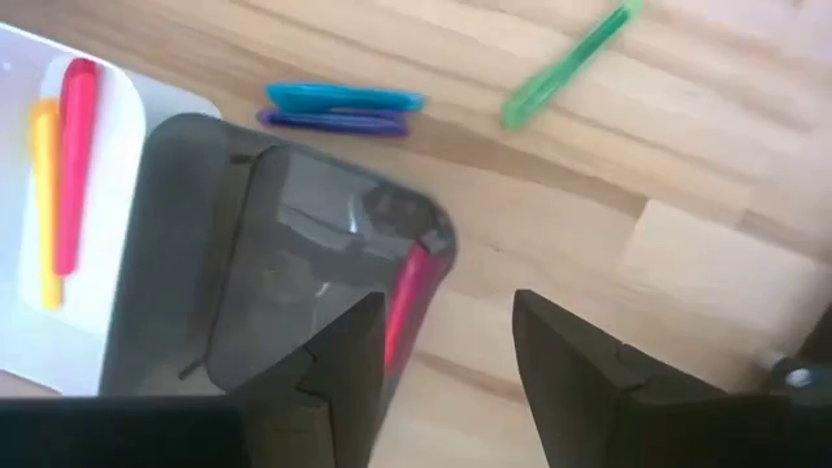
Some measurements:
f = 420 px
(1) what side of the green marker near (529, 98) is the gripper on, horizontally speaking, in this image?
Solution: Left
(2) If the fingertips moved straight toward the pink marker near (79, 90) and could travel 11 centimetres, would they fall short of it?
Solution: Yep
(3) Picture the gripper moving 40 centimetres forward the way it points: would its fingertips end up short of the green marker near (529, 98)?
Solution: Nope
